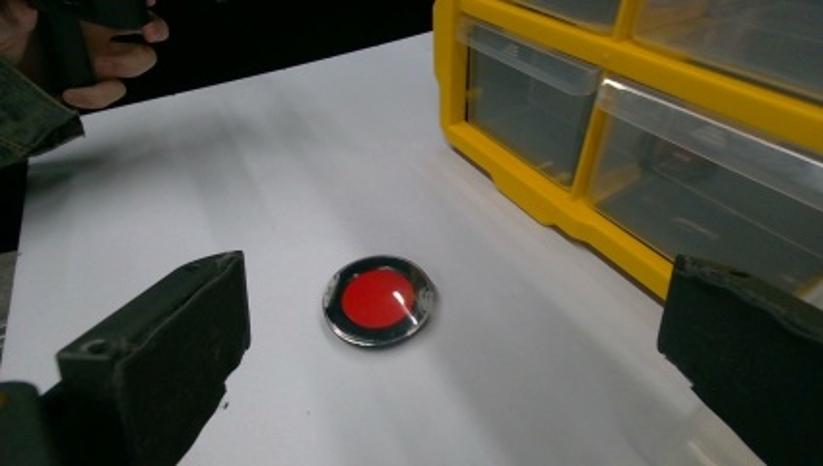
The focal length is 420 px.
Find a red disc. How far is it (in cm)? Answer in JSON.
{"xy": [379, 294], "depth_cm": 23.9}
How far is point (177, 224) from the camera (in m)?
0.31
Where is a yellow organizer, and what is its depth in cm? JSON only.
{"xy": [653, 150], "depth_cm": 21.1}
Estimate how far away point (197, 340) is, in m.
0.07
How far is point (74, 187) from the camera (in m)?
0.35
